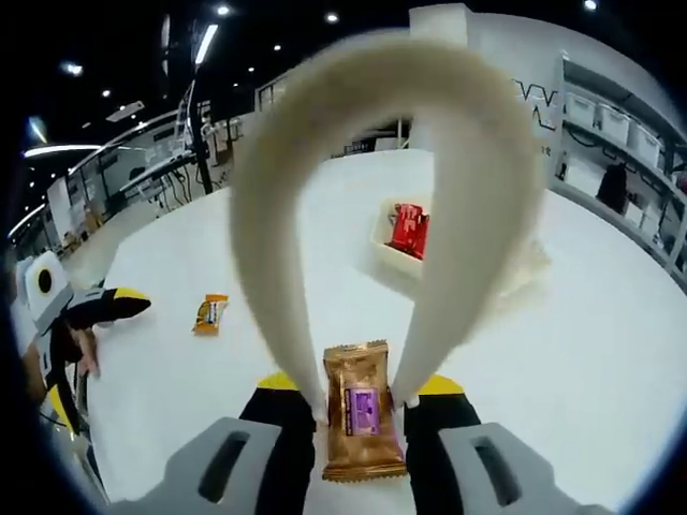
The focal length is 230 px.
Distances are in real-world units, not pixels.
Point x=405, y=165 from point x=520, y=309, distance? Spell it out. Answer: five hundred ninety-four millimetres
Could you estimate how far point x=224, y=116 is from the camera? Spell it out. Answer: one thousand seven hundred sixty-nine millimetres
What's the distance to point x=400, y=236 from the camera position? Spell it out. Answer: two hundred thirty-six millimetres
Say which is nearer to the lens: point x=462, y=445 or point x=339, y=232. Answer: point x=462, y=445
